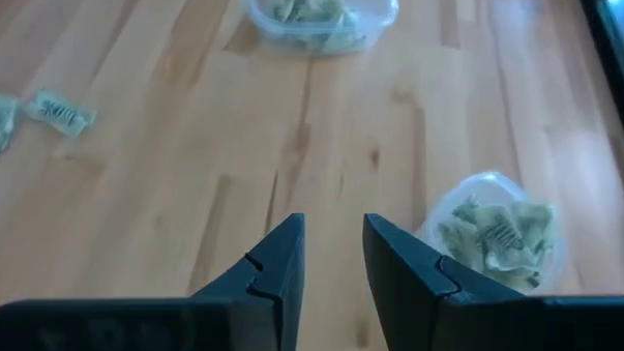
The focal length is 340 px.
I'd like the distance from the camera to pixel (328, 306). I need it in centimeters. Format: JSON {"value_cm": 23.9}
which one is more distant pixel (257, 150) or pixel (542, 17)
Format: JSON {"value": "pixel (542, 17)"}
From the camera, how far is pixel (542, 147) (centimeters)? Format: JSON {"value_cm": 33.6}
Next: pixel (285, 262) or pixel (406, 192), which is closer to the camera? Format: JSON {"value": "pixel (285, 262)"}
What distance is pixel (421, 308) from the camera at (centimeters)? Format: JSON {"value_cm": 6.9}
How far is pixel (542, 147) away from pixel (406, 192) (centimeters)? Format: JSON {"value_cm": 16.3}
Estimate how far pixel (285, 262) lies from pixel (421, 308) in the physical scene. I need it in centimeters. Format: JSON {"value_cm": 3.0}
